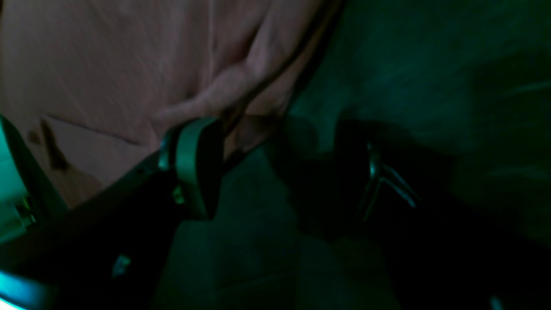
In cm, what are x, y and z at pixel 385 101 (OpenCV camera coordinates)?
(4.6, -2.2, 9.9)

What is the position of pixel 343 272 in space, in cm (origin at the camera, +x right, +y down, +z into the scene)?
(4.1, 7.2, 14.4)

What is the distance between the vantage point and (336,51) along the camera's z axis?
0.334 ft

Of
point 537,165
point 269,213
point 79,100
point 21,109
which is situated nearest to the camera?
point 537,165

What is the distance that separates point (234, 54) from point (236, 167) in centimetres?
7.0

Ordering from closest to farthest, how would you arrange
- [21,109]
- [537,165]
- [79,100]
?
[537,165] < [79,100] < [21,109]

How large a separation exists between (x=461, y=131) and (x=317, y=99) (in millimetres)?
59

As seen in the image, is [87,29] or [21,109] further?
[21,109]

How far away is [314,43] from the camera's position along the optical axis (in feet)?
0.344

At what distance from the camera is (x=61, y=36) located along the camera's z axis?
219 millimetres

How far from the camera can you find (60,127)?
29.1cm

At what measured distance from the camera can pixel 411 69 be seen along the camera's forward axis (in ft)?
0.296

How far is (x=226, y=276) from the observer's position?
0.219m

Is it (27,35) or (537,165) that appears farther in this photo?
(27,35)

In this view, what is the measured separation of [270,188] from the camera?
0.150 m

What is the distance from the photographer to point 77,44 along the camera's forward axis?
0.209m

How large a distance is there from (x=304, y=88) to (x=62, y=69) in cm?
27.1

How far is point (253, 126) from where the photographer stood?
0.140 m

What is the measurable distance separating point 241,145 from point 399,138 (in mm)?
90

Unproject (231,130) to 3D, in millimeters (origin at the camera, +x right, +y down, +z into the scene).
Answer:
(-28, -16, 149)

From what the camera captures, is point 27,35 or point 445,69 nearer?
point 445,69

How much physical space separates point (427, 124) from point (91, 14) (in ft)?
0.803

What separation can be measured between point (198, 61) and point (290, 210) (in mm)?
108
